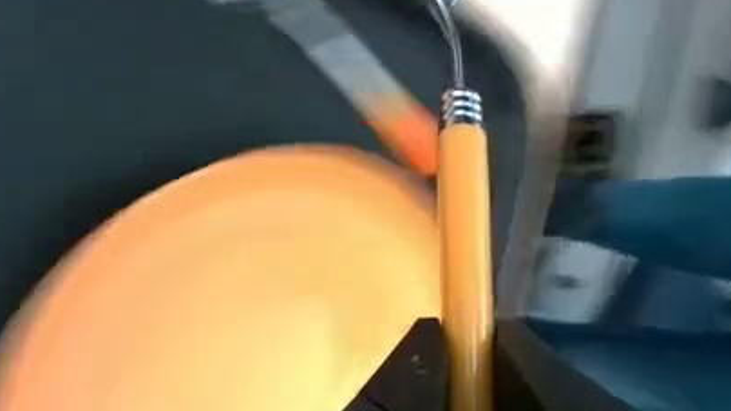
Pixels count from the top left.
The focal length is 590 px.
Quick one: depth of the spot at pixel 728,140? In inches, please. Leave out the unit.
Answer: 90.5
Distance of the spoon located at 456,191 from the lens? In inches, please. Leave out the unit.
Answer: 4.0
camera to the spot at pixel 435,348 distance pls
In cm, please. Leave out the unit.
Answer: 8.8
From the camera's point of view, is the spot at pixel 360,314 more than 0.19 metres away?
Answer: yes
